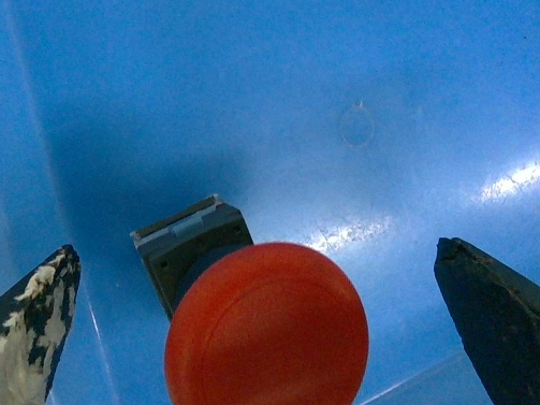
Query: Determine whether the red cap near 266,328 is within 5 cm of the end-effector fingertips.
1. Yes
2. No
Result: 1
